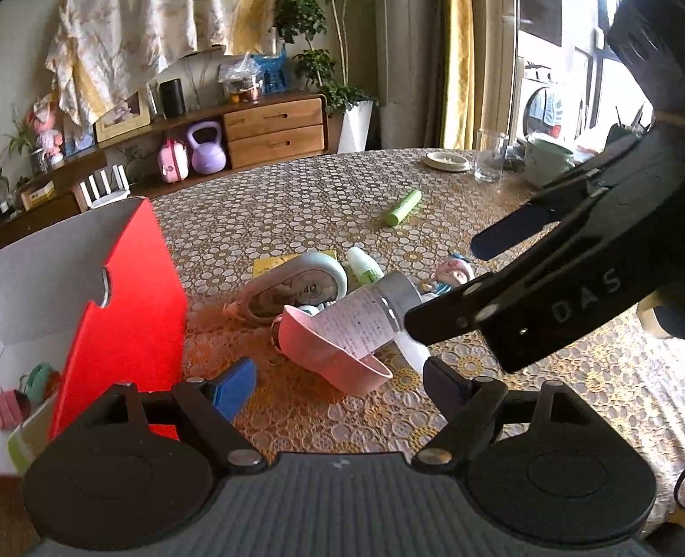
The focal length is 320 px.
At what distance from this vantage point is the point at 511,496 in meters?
0.040

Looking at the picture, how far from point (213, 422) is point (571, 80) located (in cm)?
278.0

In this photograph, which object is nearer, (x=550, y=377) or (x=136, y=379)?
(x=136, y=379)

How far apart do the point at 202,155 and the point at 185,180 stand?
162 millimetres

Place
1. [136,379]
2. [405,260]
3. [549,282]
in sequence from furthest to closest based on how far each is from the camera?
[405,260], [136,379], [549,282]

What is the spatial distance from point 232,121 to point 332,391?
1.509 metres

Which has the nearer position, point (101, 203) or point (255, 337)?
point (255, 337)

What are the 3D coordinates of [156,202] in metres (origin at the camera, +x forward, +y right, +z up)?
(0.468, -0.309, 0.127)

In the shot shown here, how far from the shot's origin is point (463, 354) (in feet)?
0.722

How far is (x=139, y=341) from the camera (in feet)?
0.522

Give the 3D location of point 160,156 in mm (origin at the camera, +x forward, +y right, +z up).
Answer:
(1323, -883, 596)

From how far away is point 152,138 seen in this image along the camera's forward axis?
1.483 m

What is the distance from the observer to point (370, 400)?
196 millimetres

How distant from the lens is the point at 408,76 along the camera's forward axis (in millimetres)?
1498

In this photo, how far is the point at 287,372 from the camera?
0.707 feet

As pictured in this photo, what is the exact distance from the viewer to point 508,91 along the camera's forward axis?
137.4 centimetres

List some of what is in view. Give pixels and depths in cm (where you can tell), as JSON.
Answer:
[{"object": "wooden sideboard", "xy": [274, 129], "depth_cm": 146.9}, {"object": "tape dispenser", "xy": [300, 290], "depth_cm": 23.8}, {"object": "green mug", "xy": [548, 157], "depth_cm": 41.5}, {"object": "glass", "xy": [489, 162]}, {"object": "pink bowl", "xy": [339, 355], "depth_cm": 17.1}, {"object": "small dish", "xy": [446, 161], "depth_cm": 53.6}]

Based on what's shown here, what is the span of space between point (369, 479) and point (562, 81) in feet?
8.616
